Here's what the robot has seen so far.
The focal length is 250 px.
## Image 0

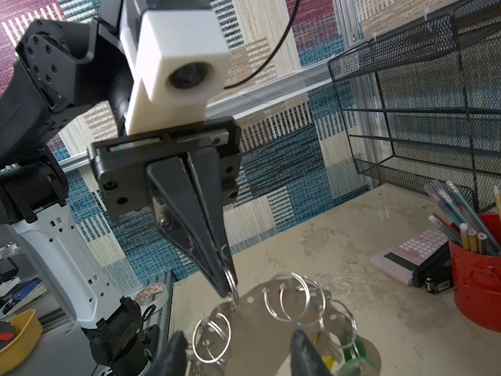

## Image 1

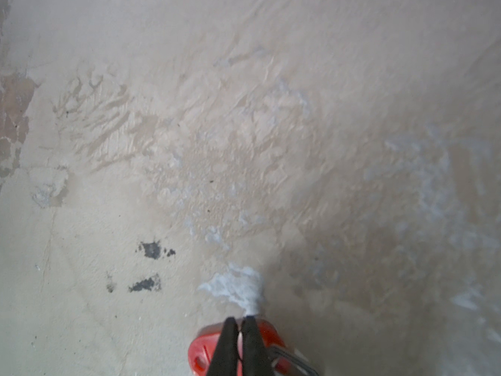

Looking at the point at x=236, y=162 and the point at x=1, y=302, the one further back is the point at x=1, y=302.
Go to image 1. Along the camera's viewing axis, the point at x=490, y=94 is 7.9 centimeters out.
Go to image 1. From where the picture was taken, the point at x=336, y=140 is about 9.6 centimeters away.
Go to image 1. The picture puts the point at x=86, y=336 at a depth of 14.9 centimeters.
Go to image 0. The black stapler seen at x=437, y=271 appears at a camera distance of 42.8 centimeters.
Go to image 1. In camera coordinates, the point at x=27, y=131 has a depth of 18.4 centimeters.
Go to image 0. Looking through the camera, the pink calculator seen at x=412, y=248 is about 50.8 centimeters away.
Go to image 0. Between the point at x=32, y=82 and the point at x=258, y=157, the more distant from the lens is the point at x=258, y=157.
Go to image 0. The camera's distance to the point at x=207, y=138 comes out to 16.9 centimeters.
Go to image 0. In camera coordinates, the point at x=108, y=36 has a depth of 19.8 centimeters.
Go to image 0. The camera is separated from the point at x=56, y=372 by 55.6 centimeters.
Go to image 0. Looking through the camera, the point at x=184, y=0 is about 10.2 centimeters away.
